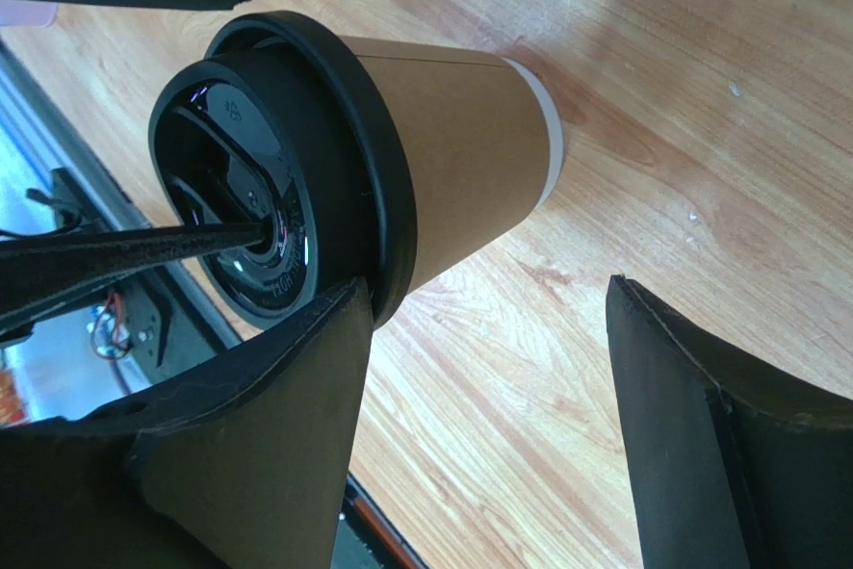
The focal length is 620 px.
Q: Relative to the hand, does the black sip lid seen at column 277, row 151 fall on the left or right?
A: left
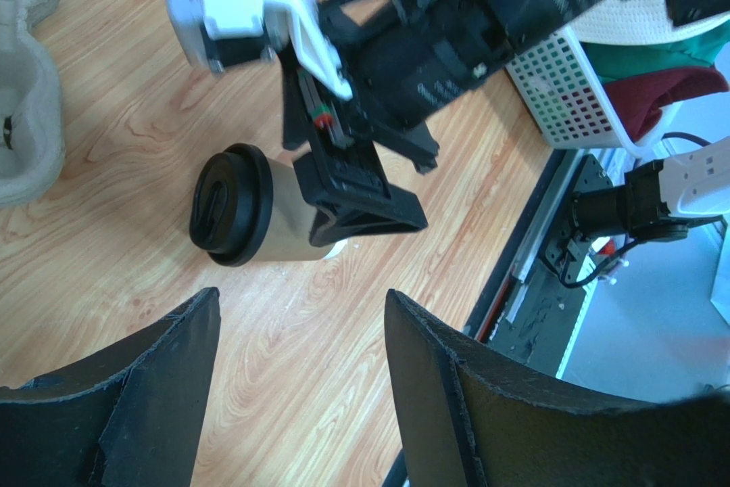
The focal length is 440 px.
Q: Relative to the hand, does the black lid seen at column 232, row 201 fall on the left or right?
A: left
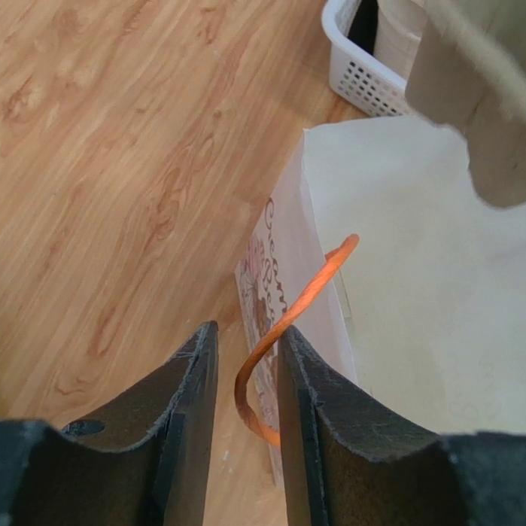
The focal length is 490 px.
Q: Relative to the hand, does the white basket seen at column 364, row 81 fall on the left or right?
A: right
